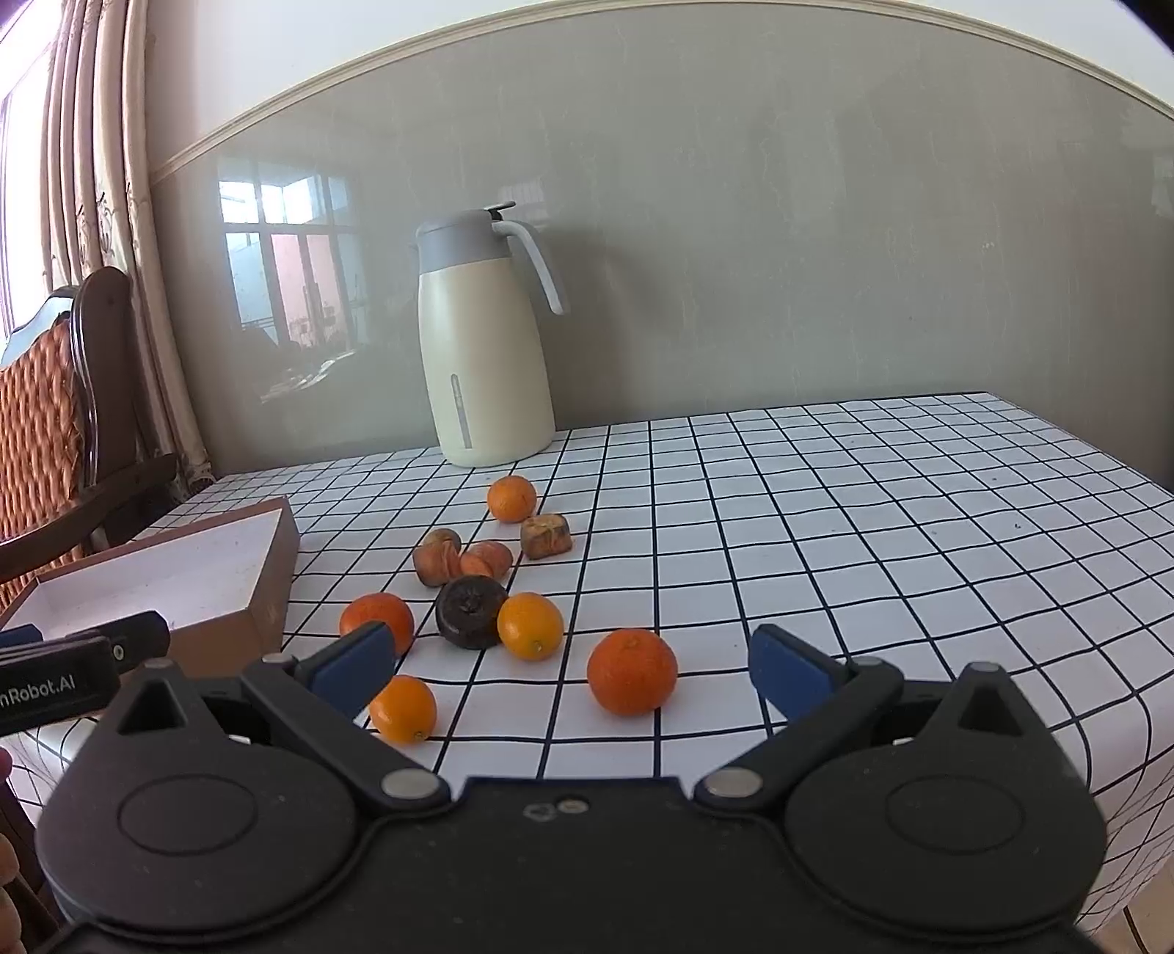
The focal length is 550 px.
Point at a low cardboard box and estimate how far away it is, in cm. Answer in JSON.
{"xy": [218, 577], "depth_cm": 40.7}
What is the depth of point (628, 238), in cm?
59.6
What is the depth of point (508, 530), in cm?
42.8
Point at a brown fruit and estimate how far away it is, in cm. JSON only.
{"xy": [544, 534], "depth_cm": 36.8}
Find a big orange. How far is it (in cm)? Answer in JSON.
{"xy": [376, 607], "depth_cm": 28.0}
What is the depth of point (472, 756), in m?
0.216
